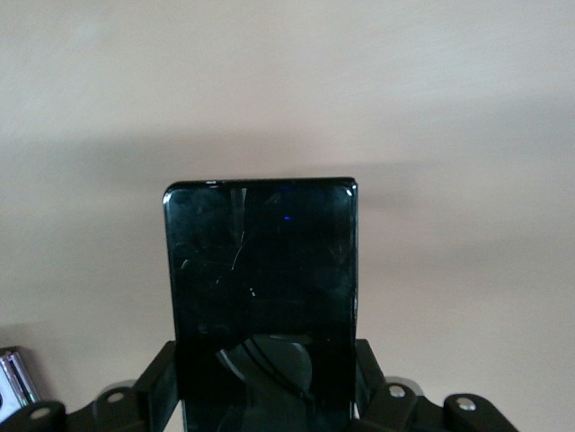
the depth at the surface at (143, 97) (inches)? Leave out the unit.
7.4
Estimate how far from the lens the surface at (236, 103) is. Measure in inches. Leave out the unit.
7.5
Estimate the true distance between the surface at (108, 223) and the surface at (217, 112). Measure in inches. Leave out the unit.
3.8
